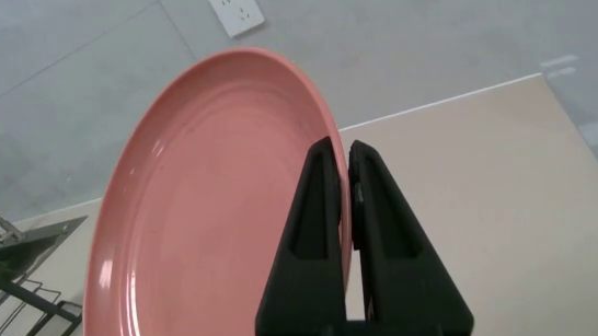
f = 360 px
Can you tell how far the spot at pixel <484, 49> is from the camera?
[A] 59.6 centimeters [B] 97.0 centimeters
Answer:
[A] 59.6 centimeters
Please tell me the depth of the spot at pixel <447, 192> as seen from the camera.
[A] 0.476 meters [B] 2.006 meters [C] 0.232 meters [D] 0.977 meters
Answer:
[A] 0.476 meters
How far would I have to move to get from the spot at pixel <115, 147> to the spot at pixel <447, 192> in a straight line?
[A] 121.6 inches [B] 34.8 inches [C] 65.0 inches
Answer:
[B] 34.8 inches
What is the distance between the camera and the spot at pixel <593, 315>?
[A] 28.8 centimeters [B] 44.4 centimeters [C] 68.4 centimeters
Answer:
[A] 28.8 centimeters
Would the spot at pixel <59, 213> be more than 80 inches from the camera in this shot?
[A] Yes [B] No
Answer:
[B] No
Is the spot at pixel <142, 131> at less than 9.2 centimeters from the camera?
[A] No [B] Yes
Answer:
[A] No
